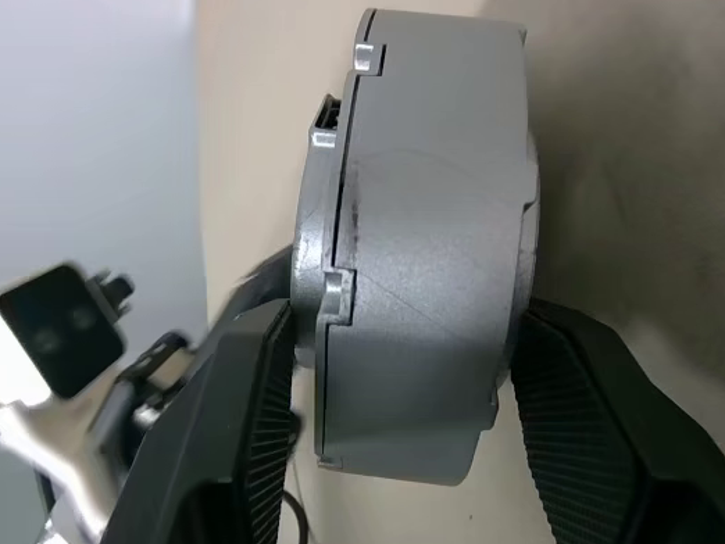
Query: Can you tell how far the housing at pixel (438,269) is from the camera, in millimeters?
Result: 83 millimeters
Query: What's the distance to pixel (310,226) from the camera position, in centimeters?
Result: 9.0 centimeters
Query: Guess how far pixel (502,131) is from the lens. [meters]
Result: 0.086 meters
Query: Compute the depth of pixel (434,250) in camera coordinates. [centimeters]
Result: 8.3 centimeters
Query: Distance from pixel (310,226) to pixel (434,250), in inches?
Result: 0.8 inches
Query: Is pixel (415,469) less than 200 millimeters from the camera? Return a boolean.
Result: true
